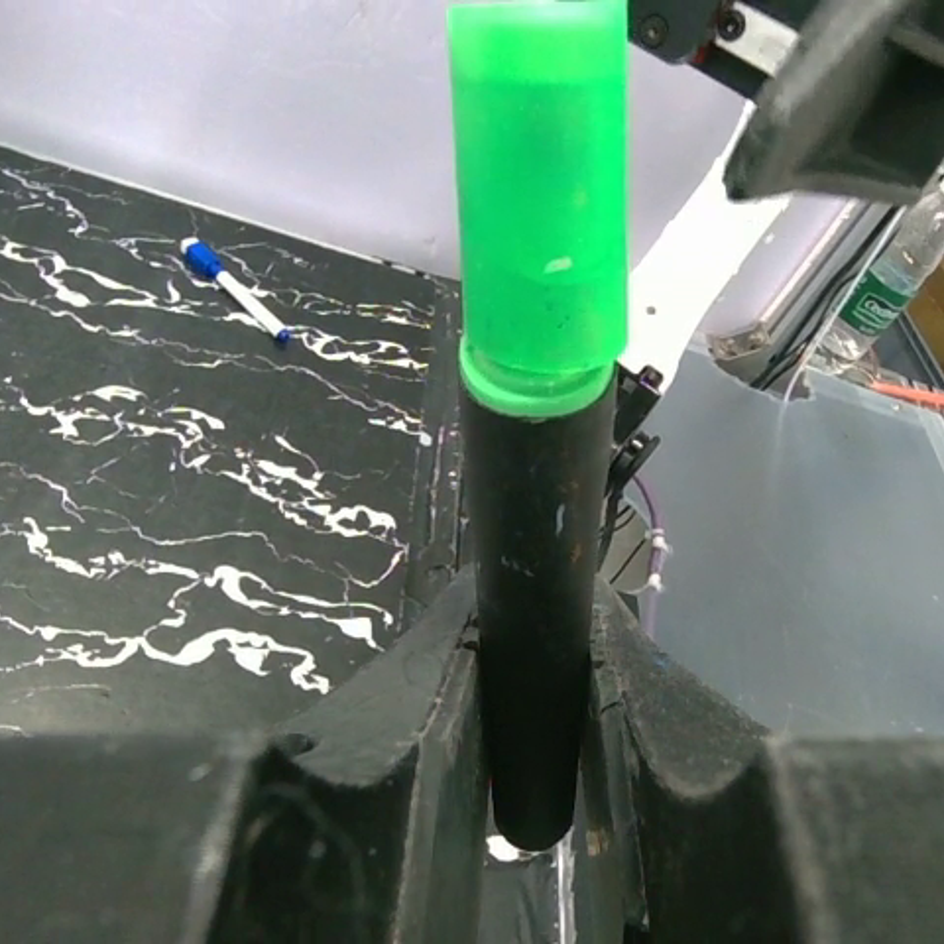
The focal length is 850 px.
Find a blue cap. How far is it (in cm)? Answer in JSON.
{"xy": [199, 256], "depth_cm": 62.1}
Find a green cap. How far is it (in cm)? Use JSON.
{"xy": [535, 50], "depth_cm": 6.5}
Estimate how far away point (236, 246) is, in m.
0.66
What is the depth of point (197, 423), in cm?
53.6
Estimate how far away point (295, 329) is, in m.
0.63
